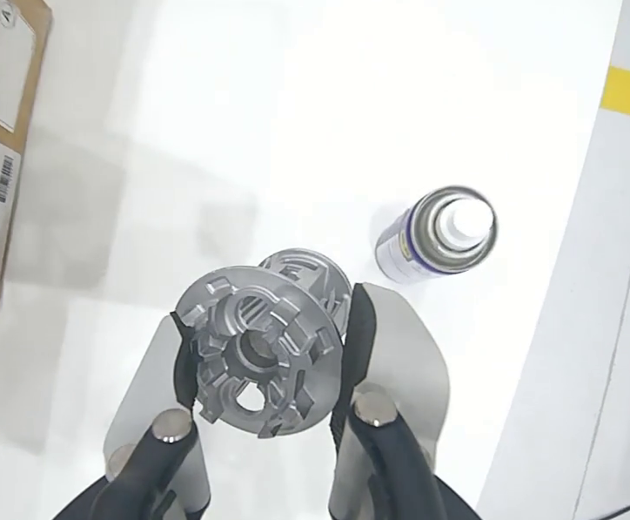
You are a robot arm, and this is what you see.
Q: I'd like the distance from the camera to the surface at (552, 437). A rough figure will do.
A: Looks like 84 cm.
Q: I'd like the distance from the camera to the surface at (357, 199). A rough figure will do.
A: Looks like 31 cm.
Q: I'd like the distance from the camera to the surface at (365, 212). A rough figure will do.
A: Looks like 31 cm.
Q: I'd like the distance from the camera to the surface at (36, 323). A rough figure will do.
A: Looks like 30 cm.
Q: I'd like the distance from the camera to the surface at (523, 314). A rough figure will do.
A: Looks like 31 cm.
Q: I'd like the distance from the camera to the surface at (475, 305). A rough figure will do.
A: Looks like 31 cm.
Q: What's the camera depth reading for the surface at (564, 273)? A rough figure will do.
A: Somewhere near 88 cm.
